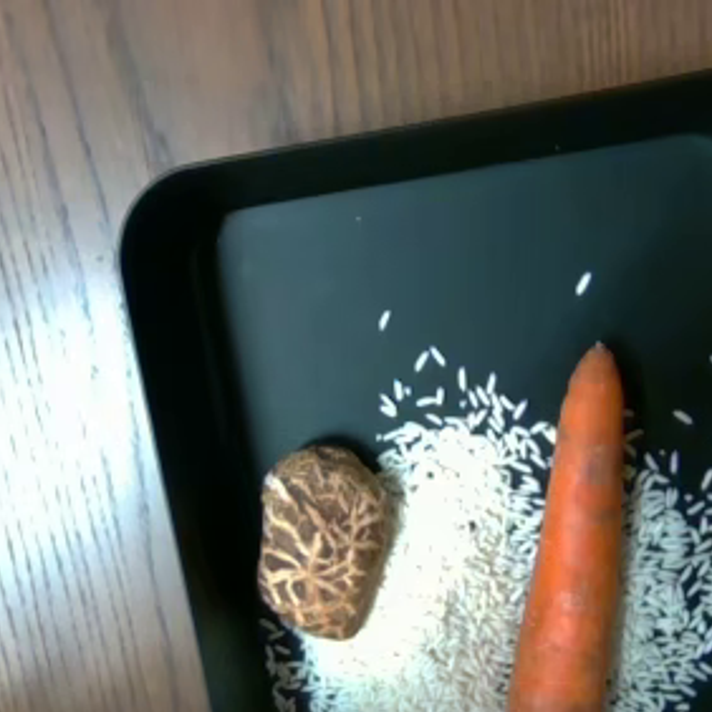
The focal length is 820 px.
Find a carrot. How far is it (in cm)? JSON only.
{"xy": [561, 652], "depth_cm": 24.9}
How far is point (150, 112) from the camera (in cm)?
25.5
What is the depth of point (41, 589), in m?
0.303
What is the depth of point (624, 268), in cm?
24.3
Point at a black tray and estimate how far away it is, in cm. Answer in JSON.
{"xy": [657, 185], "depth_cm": 23.7}
